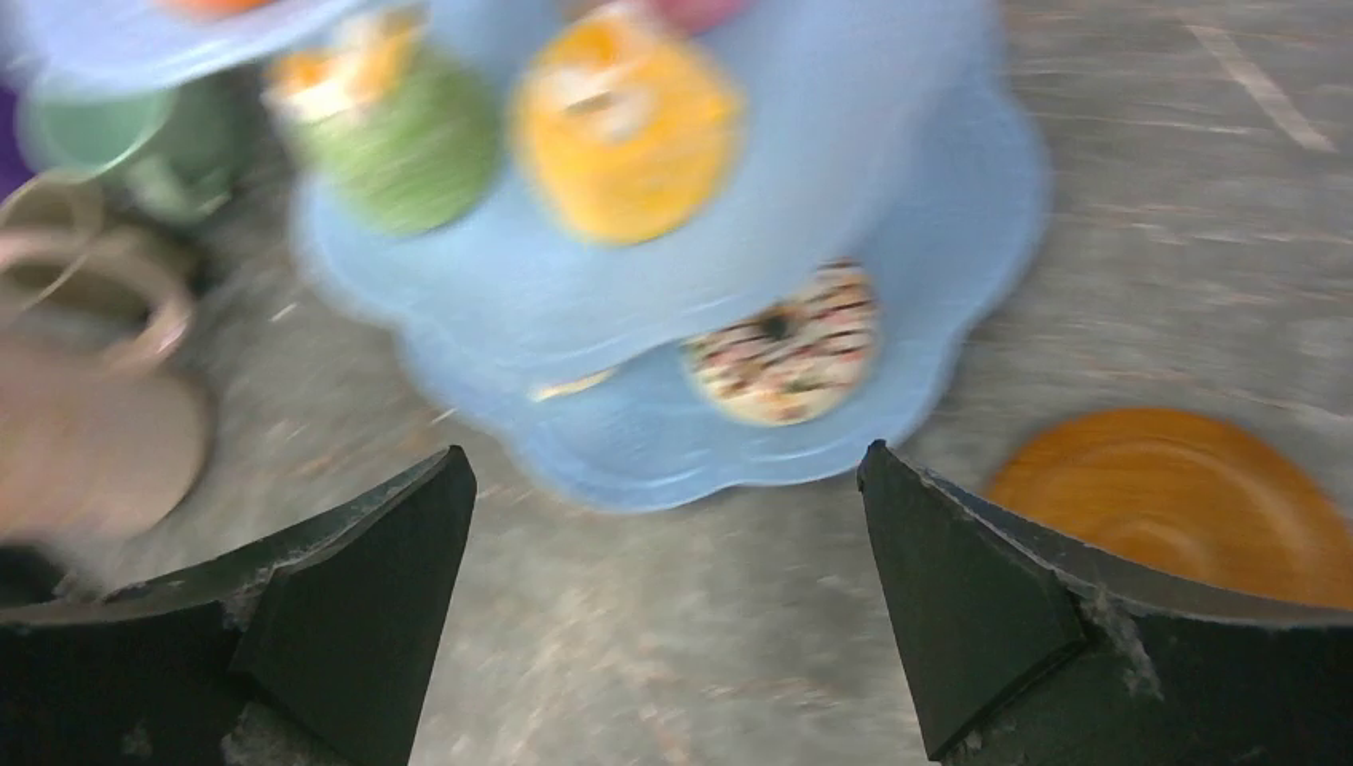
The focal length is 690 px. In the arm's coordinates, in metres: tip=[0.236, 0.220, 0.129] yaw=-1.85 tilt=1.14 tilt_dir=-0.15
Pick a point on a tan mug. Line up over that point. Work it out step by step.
Tan mug: at (106, 422)
Where the gripper would land: (752, 500)
Offset right in the picture ≈ -0.264 m
Offset up in the picture ≈ 0.033 m
Picture right, in the arm's axes = (cos(yaw), sin(yaw)) = (cos(-1.85), sin(-1.85)) = (-0.276, -0.961)
Picture up, in the arm's axes = (-sin(yaw), cos(yaw)) = (0.961, -0.276)
Move = offset right × picture right + offset up × picture up = -0.264 × (-0.276, -0.961) + 0.033 × (0.961, -0.276) = (0.105, 0.245) m
New position = tip + move = (0.236, 0.220) + (0.105, 0.245) = (0.341, 0.465) m
Distance to move = √(0.105² + 0.245²) = 0.267 m
Lined up to begin with (within 0.02 m)? 0.267 ≥ 0.02, so no
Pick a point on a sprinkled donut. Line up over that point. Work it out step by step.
Sprinkled donut: at (777, 367)
Where the gripper would land: (752, 500)
Offset right in the picture ≈ 0.016 m
Offset up in the picture ≈ 0.041 m
Picture right, in the arm's axes = (cos(yaw), sin(yaw)) = (cos(-1.85), sin(-1.85)) = (-0.276, -0.961)
Picture up, in the arm's axes = (-sin(yaw), cos(yaw)) = (0.961, -0.276)
Move = offset right × picture right + offset up × picture up = 0.016 × (-0.276, -0.961) + 0.041 × (0.961, -0.276) = (0.035, -0.027) m
New position = tip + move = (0.236, 0.220) + (0.035, -0.027) = (0.271, 0.193) m
Distance to move = √(0.035² + (-0.027)²) = 0.044 m
Lined up to begin with (within 0.02 m)? 0.044 ≥ 0.02, so no
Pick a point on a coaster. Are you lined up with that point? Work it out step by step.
Coaster: at (1152, 482)
Where the gripper would land: (752, 500)
Offset right in the picture ≈ 0.134 m
Offset up in the picture ≈ 0.002 m
Picture right, in the arm's axes = (cos(yaw), sin(yaw)) = (cos(-1.85), sin(-1.85)) = (-0.276, -0.961)
Picture up, in the arm's axes = (-sin(yaw), cos(yaw)) = (0.961, -0.276)
Move = offset right × picture right + offset up × picture up = 0.134 × (-0.276, -0.961) + 0.002 × (0.961, -0.276) = (-0.035, -0.129) m
New position = tip + move = (0.236, 0.220) + (-0.035, -0.129) = (0.201, 0.091) m
Distance to move = √((-0.035)² + (-0.129)²) = 0.134 m
Lined up (within 0.02 m)? 0.134 ≥ 0.02, so no
